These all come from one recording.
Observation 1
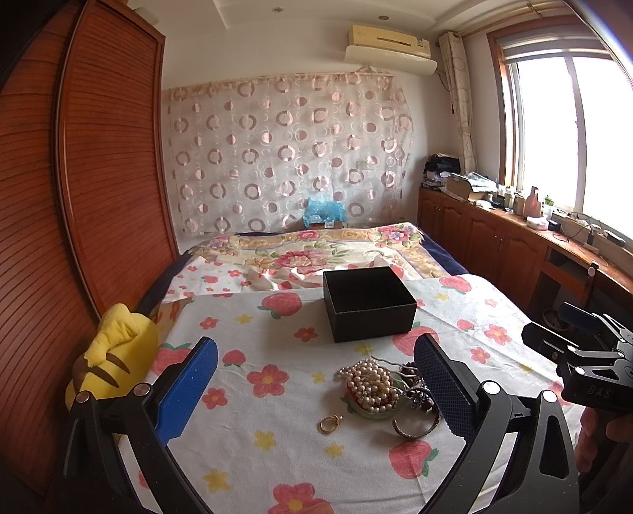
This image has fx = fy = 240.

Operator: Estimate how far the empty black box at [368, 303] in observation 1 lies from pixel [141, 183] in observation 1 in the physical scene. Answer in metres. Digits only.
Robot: 1.124
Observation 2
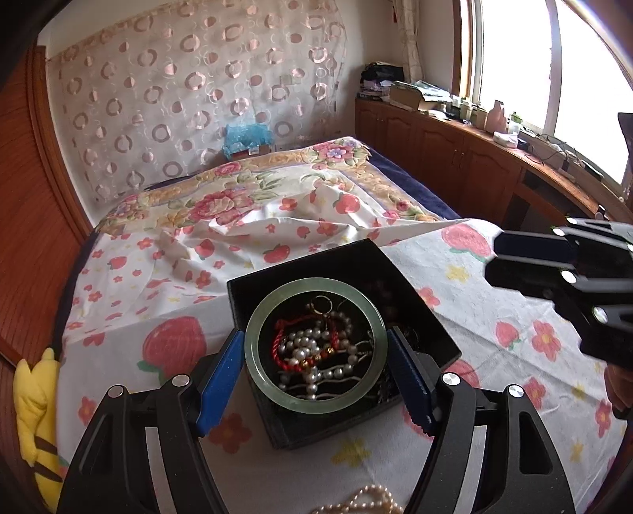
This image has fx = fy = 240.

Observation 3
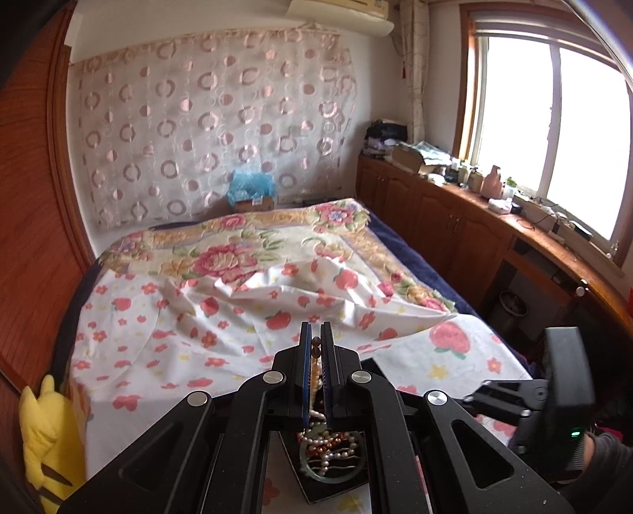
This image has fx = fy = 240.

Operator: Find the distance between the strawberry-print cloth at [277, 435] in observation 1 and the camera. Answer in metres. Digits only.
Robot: 0.220
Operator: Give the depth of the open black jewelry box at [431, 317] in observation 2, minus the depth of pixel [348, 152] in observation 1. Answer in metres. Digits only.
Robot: -1.861
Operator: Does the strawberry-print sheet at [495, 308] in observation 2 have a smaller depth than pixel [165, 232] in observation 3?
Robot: yes
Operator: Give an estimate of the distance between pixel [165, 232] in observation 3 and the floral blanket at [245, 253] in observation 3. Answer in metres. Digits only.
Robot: 0.497
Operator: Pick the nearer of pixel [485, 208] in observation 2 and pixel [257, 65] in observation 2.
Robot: pixel [485, 208] in observation 2
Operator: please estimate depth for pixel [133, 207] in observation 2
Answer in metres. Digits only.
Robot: 0.902
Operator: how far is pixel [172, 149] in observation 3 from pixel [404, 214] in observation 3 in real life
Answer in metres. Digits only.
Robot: 1.809
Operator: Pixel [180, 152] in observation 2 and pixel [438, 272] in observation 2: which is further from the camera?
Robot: pixel [180, 152] in observation 2
